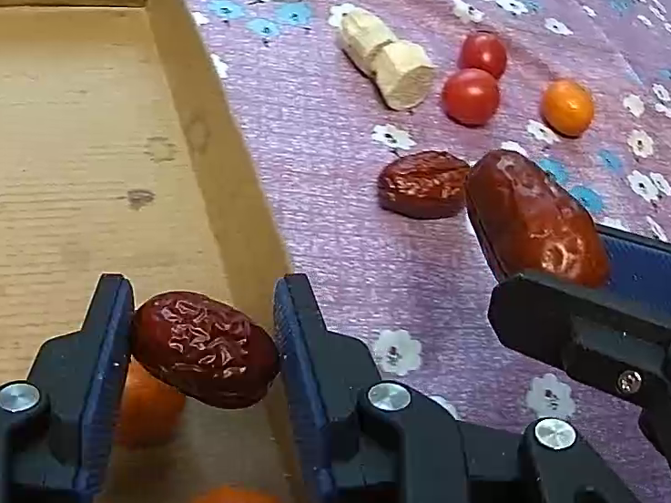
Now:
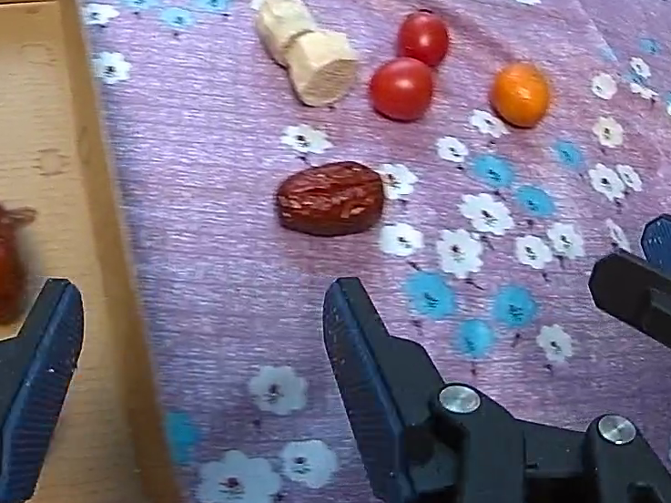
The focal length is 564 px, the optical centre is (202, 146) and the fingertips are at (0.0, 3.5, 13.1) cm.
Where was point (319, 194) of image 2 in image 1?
[420, 176]
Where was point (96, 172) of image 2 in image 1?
[216, 157]
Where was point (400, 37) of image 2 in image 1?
[462, 55]
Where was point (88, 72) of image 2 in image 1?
[206, 61]
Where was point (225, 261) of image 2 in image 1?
[337, 238]
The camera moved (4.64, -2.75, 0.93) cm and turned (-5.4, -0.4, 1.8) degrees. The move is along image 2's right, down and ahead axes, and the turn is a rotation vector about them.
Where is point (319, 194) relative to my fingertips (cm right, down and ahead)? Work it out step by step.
Match in image 1: (420, 176)
Lens distortion: too large to triangulate
Depth ≈ 20.7 cm
Right of the camera = (x - centre x) · depth / focal length = (319 - 202) · 20.7 / 564 = 4.3 cm
Down from the camera = (y - centre y) · depth / focal length = (194 - 146) · 20.7 / 564 = 1.8 cm
Offset = (right, down, depth) - fingertips = (4.3, 1.8, 20.7) - (0.0, 3.5, 13.1) = (4.3, -1.7, 7.6) cm
Between the fingers? no
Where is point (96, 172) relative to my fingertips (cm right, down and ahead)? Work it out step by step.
Match in image 1: (216, 157)
Lens distortion: small
Corrected for the turn = (216, 157) rotated by (5.4, 0.4, -1.8) degrees = (219, 103)
Parallax in x = 219 - 96 = 123 px
Pixels from centre = 219 - 202 = 17 px
Depth = (focal length · move right - pixels from centre · move ahead) / parallax = (564 · 4.64 - 17 · 0.93) / 123 = (2616.96 - 15.81) / 123 = 2601.15 / 123 = 21.1 cm
Right of the camera = (x - centre x) · depth / focal length = (96 - 202) · 21.1 / 564 = -4.0 cm
Down from the camera = (y - centre y) · depth / focal length = (172 - 146) · 21.1 / 564 = 1.0 cm
Offset = (right, down, depth) - fingertips = (-4.0, 1.0, 21.1) - (0.0, 3.5, 13.1) = (-4.0, -2.5, 8.0) cm
Between the fingers? no
